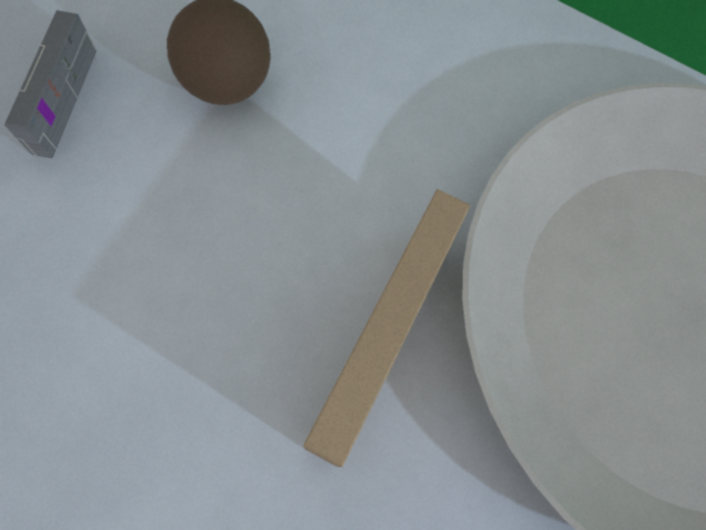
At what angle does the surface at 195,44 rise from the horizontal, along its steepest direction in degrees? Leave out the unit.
36

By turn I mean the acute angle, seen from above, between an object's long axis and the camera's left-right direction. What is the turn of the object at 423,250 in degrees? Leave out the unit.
63

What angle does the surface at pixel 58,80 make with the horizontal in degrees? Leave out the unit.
90

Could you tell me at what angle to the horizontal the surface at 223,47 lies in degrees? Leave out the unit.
36

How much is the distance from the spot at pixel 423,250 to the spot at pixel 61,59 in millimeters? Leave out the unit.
226

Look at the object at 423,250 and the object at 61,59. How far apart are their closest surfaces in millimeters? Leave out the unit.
202

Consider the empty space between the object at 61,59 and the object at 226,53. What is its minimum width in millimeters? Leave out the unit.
54

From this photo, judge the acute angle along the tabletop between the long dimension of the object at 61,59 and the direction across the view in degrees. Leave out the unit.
80

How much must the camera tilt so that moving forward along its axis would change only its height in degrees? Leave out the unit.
20

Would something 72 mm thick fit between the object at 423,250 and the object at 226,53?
yes

